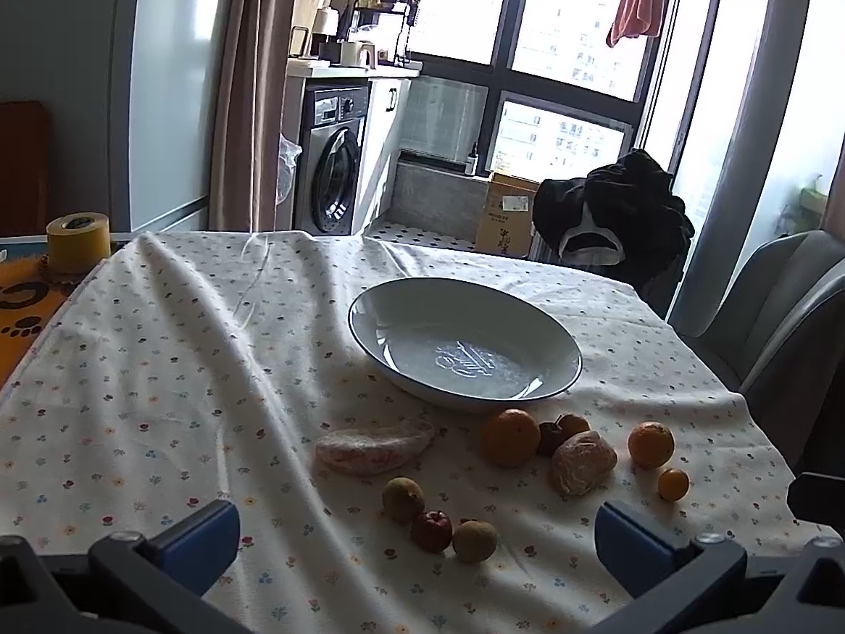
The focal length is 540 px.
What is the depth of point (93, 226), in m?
0.517
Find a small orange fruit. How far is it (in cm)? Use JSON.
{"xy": [508, 437], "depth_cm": 36.7}
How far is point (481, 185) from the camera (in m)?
2.764
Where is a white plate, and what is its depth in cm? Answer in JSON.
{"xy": [460, 345], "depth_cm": 50.2}
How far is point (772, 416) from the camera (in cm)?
112.8
